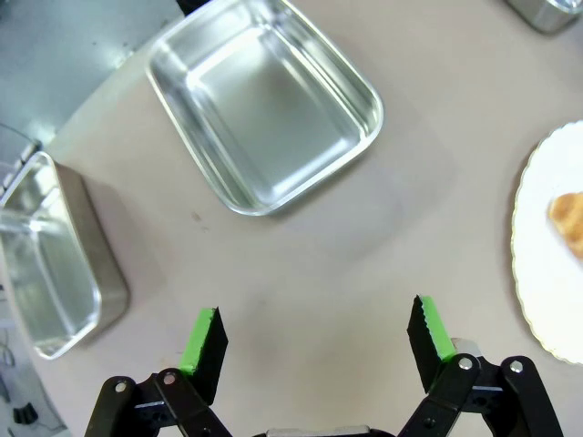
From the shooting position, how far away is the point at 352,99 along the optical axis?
0.254 meters

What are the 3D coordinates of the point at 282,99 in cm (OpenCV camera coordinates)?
(-0.8, -10.7, 27.2)

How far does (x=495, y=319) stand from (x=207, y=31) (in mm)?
347

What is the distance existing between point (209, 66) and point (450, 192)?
24.1 centimetres

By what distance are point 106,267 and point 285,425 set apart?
0.691 feet

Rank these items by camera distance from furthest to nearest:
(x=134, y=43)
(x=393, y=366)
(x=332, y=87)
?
(x=134, y=43) → (x=332, y=87) → (x=393, y=366)

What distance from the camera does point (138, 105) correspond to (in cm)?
30.0

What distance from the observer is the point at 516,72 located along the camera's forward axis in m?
0.237

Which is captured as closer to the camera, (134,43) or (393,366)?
(393,366)

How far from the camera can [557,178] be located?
0.215 metres

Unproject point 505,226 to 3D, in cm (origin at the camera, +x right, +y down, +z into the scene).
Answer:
(17.4, 0.2, 23.1)

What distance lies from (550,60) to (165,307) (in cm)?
45.0

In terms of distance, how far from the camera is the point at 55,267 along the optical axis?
0.303 meters

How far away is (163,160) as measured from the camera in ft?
0.946

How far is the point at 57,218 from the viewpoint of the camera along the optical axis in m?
0.307

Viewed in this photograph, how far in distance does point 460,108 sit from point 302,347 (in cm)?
23.9

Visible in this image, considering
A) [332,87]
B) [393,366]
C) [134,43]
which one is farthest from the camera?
[134,43]

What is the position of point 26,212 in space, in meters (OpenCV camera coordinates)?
(-0.310, -0.013, 0.298)

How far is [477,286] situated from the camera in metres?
0.232

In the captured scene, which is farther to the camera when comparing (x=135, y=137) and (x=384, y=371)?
(x=135, y=137)

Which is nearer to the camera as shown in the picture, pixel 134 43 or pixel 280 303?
pixel 280 303

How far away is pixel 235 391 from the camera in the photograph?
0.258 meters
